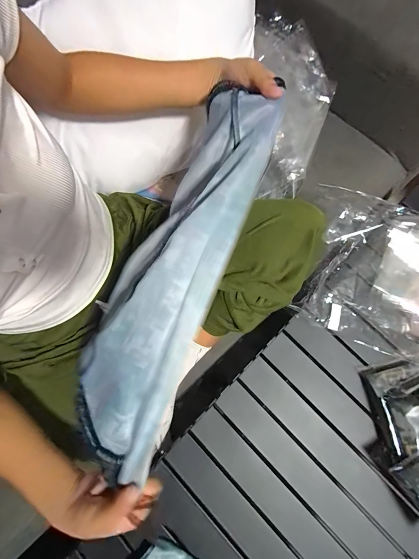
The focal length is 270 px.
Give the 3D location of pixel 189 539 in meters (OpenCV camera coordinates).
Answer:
(-0.031, 0.398, 0.413)

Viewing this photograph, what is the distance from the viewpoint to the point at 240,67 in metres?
0.317

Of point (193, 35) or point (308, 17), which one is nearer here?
point (193, 35)

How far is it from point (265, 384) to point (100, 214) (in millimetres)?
386

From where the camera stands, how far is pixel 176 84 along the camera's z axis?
35.1 cm

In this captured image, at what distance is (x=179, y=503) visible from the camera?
0.421 metres

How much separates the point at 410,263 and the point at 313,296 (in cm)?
19.1

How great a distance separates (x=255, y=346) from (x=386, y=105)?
549 mm

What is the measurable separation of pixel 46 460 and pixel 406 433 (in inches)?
19.43

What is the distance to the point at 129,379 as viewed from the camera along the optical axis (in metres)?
0.252

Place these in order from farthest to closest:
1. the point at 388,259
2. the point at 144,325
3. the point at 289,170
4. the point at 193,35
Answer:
the point at 289,170 → the point at 388,259 → the point at 193,35 → the point at 144,325

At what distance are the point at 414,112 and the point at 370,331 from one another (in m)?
0.423

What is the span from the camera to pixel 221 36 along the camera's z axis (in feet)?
1.346

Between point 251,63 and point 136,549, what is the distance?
690 millimetres

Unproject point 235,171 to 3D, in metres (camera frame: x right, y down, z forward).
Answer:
(0.025, -0.102, 0.254)

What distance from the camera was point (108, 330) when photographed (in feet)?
0.851

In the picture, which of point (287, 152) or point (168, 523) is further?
point (287, 152)

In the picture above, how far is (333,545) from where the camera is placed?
1.340 feet

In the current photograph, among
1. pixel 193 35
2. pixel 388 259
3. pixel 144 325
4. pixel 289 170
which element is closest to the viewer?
pixel 144 325

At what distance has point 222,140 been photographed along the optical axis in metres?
0.300

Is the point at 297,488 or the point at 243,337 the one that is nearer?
the point at 297,488

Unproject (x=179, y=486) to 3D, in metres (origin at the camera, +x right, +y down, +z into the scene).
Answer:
(-0.047, 0.330, 0.429)

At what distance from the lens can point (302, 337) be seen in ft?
1.567
